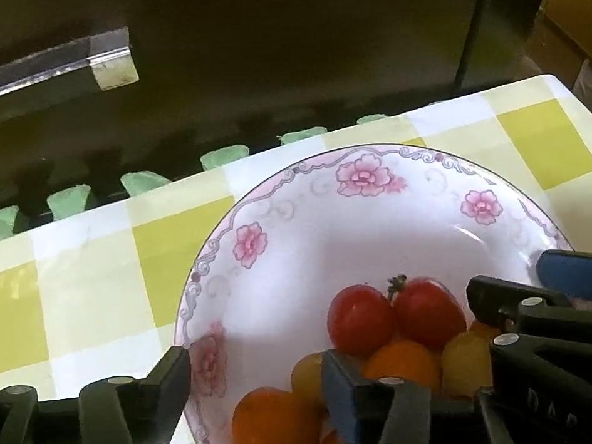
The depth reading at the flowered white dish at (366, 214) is 21.8 cm.
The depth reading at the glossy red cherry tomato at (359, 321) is 18.0 cm.
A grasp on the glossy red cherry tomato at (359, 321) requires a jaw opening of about 2.7 cm.
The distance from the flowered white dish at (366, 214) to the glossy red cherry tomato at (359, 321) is 6.0 cm.
